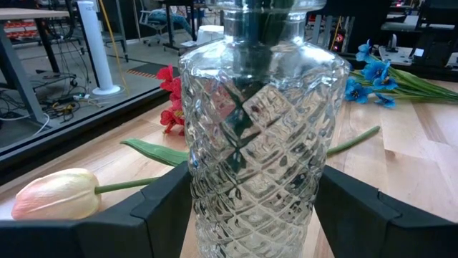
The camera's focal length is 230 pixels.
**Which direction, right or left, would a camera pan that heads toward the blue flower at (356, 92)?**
Right.

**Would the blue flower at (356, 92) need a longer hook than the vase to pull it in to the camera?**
Yes.

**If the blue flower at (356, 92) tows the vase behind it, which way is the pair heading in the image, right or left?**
Right.

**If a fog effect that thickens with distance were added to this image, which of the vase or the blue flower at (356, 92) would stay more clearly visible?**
The vase.

